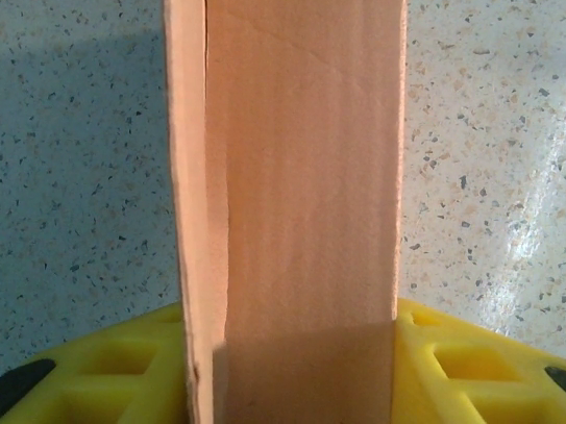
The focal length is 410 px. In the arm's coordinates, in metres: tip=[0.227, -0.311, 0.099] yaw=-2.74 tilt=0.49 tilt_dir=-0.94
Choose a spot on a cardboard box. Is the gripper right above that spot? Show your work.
Cardboard box: pixel (286, 15)
Going straight down, the gripper lands at: (297, 322)
Error right in the image ≈ 0.002 m
Error up in the image ≈ 0.062 m
Image right, in the arm's axes = (cos(yaw), sin(yaw)) = (cos(-2.74), sin(-2.74)) = (-0.920, -0.391)
Image up, in the arm's axes = (-sin(yaw), cos(yaw)) = (0.391, -0.920)
Move = error right × image right + error up × image up = 0.002 × (-0.920, -0.391) + 0.062 × (0.391, -0.920) = (0.022, -0.058) m
Goal = tip + move = (0.227, -0.311) + (0.022, -0.058) = (0.249, -0.369) m
Length of the move = √(0.022² + (-0.058)²) = 0.062 m
Lined up (within 0.02 m)? 0.062 ≥ 0.02, so no
